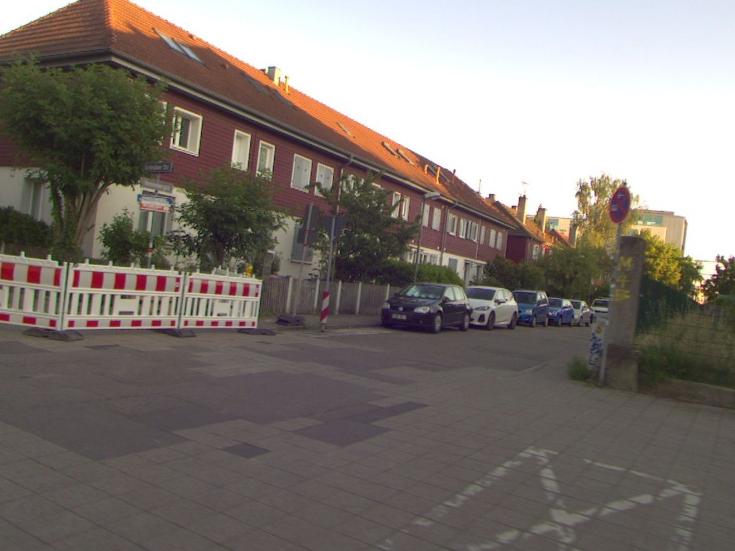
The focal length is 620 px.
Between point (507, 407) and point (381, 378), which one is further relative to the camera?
point (381, 378)

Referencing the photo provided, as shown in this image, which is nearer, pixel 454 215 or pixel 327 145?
pixel 327 145

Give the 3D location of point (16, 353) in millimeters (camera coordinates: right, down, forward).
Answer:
(-4362, 938, 7714)

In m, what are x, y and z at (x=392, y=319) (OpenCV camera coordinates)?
(0.74, 1.24, 18.31)

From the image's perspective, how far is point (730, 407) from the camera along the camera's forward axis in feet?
30.5

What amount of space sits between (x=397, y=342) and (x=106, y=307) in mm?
6524

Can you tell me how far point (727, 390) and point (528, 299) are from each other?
21540 millimetres

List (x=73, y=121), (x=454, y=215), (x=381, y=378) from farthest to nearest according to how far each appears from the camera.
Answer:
(x=454, y=215) → (x=73, y=121) → (x=381, y=378)

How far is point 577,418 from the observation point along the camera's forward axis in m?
7.47

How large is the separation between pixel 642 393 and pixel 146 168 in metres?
10.4

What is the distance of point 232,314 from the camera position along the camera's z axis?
44.8 ft

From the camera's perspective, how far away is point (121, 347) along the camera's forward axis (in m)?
9.08

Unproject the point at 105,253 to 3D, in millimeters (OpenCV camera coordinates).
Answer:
(-7031, -556, 16689)

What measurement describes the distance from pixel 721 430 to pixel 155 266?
11518 mm

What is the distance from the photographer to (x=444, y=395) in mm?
8385

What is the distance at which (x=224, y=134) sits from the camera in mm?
19981

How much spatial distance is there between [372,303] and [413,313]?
3930mm

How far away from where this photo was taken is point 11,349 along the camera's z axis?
26.1 feet

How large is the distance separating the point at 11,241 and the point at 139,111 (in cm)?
525

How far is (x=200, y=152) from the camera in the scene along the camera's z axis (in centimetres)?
1922

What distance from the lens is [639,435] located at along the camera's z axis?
6.91 metres

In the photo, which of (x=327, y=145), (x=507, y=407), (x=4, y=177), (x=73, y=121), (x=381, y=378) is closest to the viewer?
(x=507, y=407)
